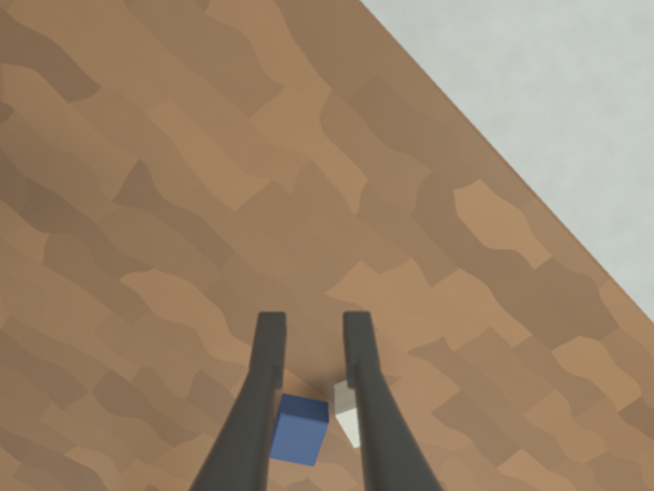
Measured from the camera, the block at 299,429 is 32 cm away.
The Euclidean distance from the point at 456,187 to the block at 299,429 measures 18 cm.
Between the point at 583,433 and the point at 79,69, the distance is 38 cm.
